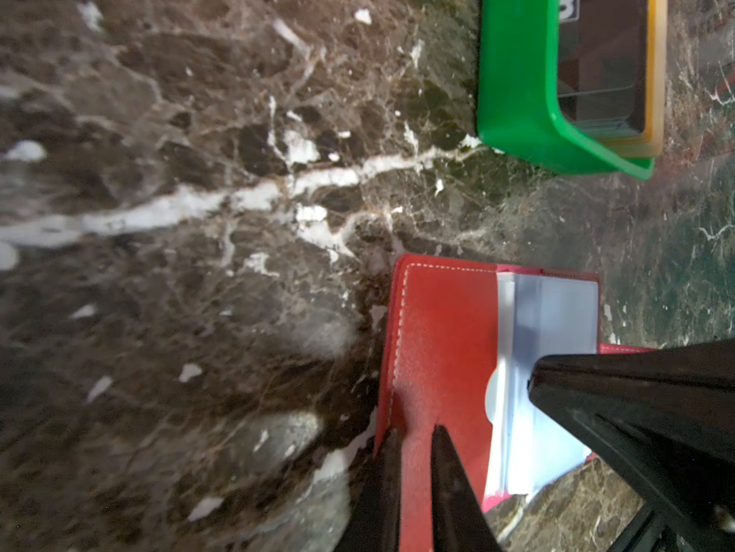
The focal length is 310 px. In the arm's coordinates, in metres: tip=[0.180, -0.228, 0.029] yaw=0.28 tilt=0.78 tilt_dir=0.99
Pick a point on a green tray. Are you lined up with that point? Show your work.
Green tray: at (524, 127)
Where the gripper would land if lowered straight down: (376, 420)
Gap right in the image ≈ 0.045 m
Gap up in the image ≈ 0.099 m
Image right, in the arm's axes = (cos(yaw), sin(yaw)) = (cos(0.28), sin(0.28)) = (0.961, 0.276)
Image up, in the arm's axes = (-sin(yaw), cos(yaw)) = (-0.276, 0.961)
Move = gap right × image right + gap up × image up = 0.045 × (0.961, 0.276) + 0.099 × (-0.276, 0.961) = (0.016, 0.108) m
Target = tip + move = (0.180, -0.228) + (0.016, 0.108) = (0.196, -0.120) m
Distance to move = √(0.016² + 0.108²) = 0.109 m
Lined up (within 0.02 m)? 0.109 ≥ 0.02, so no
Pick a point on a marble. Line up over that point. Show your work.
Marble: at (255, 136)
Where the gripper would land if lowered straight down: (376, 420)
Gap right in the image ≈ -0.039 m
Gap up in the image ≈ 0.085 m
Image right, in the arm's axes = (cos(yaw), sin(yaw)) = (cos(0.28), sin(0.28)) = (0.961, 0.276)
Image up, in the arm's axes = (-sin(yaw), cos(yaw)) = (-0.276, 0.961)
Move = gap right × image right + gap up × image up = -0.039 × (0.961, 0.276) + 0.085 × (-0.276, 0.961) = (-0.061, 0.071) m
Target = tip + move = (0.180, -0.228) + (-0.061, 0.071) = (0.119, -0.157) m
Distance to move = √((-0.061)² + 0.071²) = 0.094 m
Lined up before moving (within 0.02 m)? 0.094 ≥ 0.02, so no
